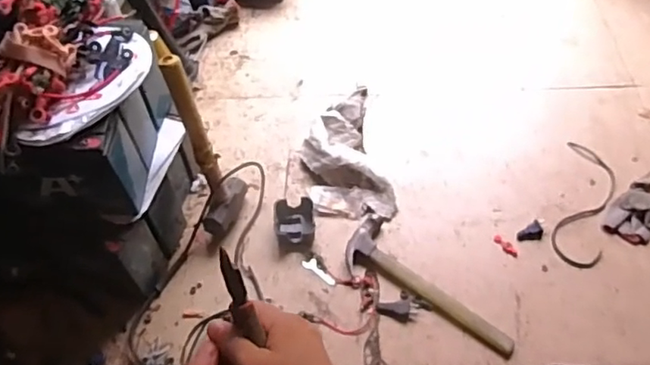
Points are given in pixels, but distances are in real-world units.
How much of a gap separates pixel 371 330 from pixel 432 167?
14.12 inches

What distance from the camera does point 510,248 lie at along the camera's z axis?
3.382 feet

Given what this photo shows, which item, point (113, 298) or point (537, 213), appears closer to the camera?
point (113, 298)

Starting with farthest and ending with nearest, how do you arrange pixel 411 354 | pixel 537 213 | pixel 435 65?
pixel 435 65 → pixel 537 213 → pixel 411 354

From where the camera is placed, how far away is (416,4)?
146.2cm

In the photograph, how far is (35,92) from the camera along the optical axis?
73.2 cm

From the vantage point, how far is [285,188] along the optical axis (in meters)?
1.105

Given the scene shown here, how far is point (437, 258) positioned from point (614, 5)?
865 mm

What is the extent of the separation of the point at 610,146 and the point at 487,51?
1.192 feet

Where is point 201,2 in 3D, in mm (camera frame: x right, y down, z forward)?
(-295, -431, 1365)

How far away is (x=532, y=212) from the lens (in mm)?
1069

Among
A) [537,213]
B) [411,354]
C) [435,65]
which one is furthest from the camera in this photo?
[435,65]

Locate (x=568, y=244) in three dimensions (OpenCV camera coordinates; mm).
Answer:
(439, 111, 1028)

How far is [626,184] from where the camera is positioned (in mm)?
1111

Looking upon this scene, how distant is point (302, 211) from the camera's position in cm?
104.3

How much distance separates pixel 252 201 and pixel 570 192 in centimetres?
60.7

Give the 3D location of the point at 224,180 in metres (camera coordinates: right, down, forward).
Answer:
(-0.185, -0.003, 1.053)

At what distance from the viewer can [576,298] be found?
3.157 ft

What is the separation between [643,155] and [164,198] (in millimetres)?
939

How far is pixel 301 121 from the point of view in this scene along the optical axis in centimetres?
119.4

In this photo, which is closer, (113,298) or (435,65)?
(113,298)

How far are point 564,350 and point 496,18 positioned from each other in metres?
0.842

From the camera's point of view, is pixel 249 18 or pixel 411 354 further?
pixel 249 18
